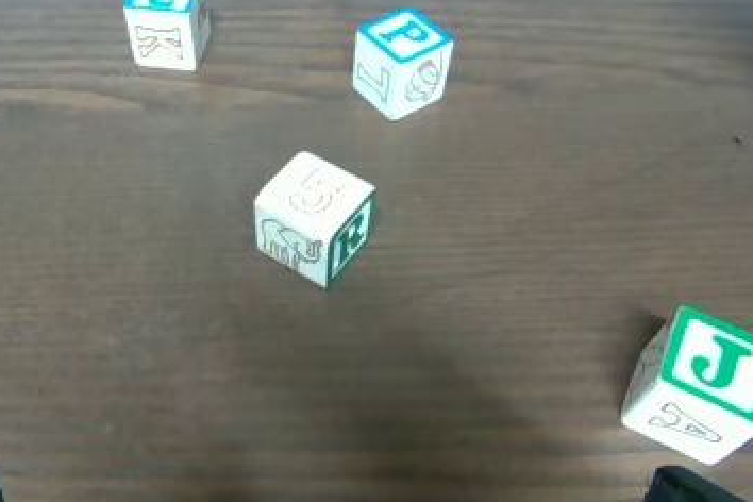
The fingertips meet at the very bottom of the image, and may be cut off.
left or right from the gripper to the block near [700, 394] ... right
TCP to the block near [700, 394] along tool axis ... 8.4 centimetres
